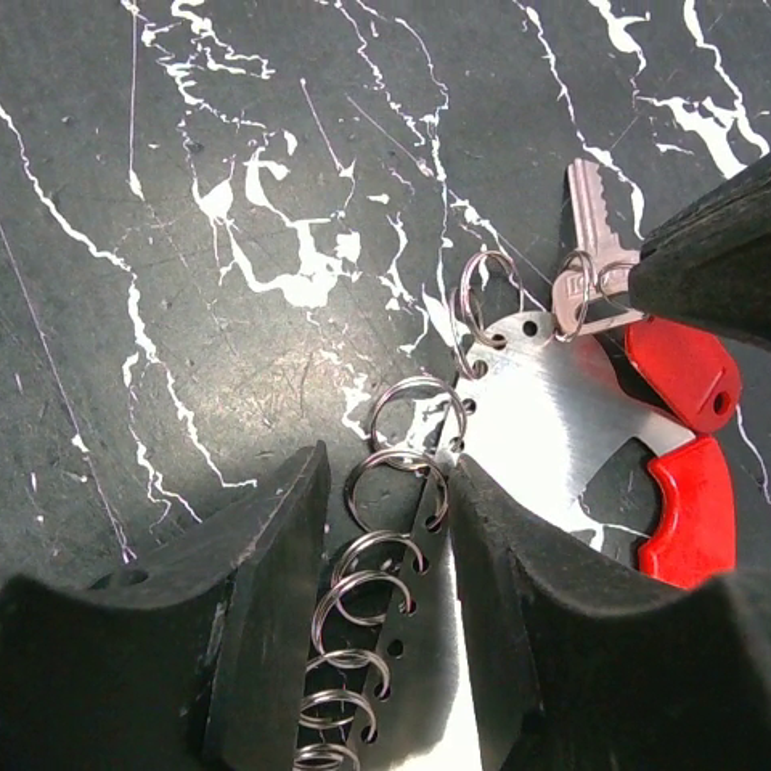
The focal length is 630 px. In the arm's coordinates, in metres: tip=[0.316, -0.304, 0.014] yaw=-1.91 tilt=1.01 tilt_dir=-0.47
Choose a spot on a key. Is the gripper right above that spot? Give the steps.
Key: pixel (593, 241)
Going straight down, the gripper lands at: (380, 469)
Error right in the image ≈ 0.057 m
Error up in the image ≈ 0.061 m
Image right, in the arm's axes = (cos(yaw), sin(yaw)) = (cos(-1.91), sin(-1.91)) = (-0.333, -0.943)
Image up, in the arm's axes = (-sin(yaw), cos(yaw)) = (0.943, -0.333)
Move = error right · image right + error up · image up = 0.057 · (-0.333, -0.943) + 0.061 · (0.943, -0.333) = (0.039, -0.074) m
New position = tip + move = (0.316, -0.304) + (0.039, -0.074) = (0.355, -0.378) m
Distance to move = √(0.039² + (-0.074)²) = 0.084 m
Lined up (within 0.02 m)? 0.084 ≥ 0.02, so no
